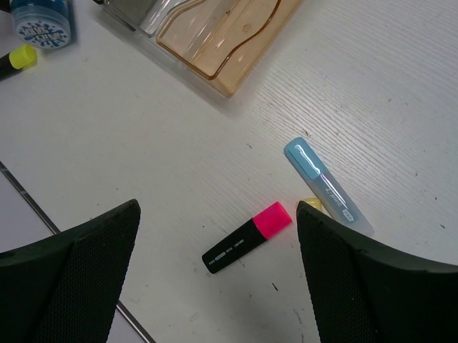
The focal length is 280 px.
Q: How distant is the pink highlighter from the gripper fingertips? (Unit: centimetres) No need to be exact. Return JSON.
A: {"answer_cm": 14}
